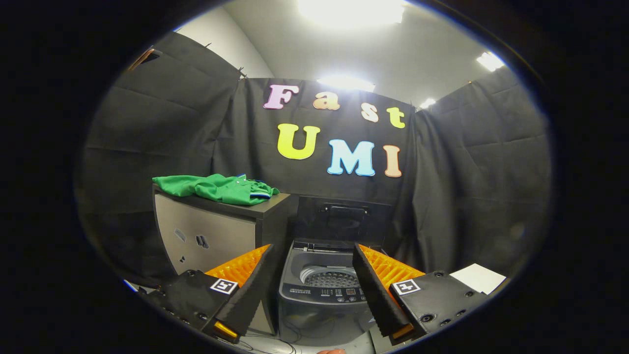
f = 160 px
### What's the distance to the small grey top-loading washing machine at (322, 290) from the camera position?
approx. 30.2 cm

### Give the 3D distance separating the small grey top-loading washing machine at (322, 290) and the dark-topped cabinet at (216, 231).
approx. 31.4 cm

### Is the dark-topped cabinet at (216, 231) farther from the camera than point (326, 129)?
no

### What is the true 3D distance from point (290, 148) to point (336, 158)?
approx. 34.1 cm

